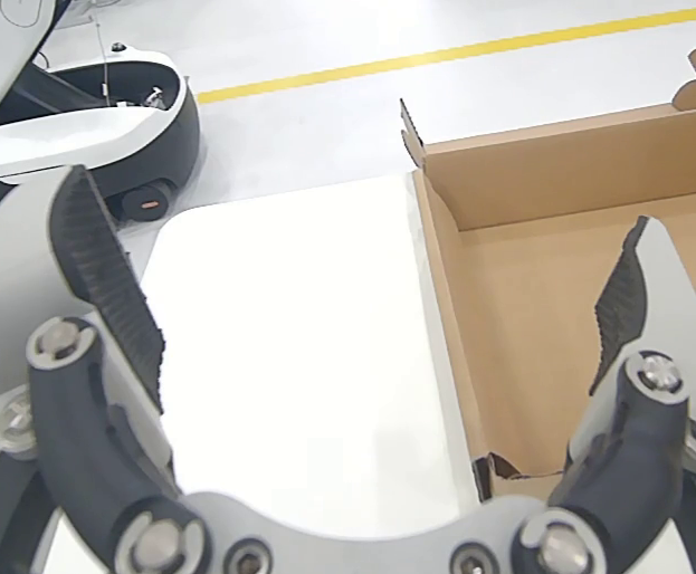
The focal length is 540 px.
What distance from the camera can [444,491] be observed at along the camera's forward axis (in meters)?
0.312

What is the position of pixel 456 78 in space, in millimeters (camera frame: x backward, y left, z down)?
(-1845, -396, -753)

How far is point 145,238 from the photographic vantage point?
1559mm

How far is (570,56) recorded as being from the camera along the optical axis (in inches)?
70.81

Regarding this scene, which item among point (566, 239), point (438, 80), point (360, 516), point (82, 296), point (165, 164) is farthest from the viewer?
point (438, 80)

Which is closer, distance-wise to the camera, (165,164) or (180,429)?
(180,429)

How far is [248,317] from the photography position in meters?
0.411

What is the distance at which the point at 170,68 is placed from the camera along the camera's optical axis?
159.8 centimetres

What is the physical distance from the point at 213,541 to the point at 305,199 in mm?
428

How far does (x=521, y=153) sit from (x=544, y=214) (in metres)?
0.053

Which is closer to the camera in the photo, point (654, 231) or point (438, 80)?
point (654, 231)

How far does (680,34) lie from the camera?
176.7 cm

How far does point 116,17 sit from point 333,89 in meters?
1.801

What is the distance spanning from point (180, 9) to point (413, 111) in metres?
1.815

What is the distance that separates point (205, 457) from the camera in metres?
0.347

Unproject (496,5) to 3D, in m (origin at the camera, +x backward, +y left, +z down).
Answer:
(-2.151, -0.654, -1.225)

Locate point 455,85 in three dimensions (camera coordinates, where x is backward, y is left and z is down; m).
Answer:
(-1.819, -0.386, -0.716)

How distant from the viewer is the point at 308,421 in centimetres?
35.1

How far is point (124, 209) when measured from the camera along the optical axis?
5.141 ft

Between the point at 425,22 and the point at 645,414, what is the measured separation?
7.897 feet

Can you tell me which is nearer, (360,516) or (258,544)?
(258,544)

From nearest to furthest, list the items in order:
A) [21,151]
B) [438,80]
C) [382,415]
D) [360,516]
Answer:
[360,516], [382,415], [21,151], [438,80]

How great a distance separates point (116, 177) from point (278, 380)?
51.26 inches
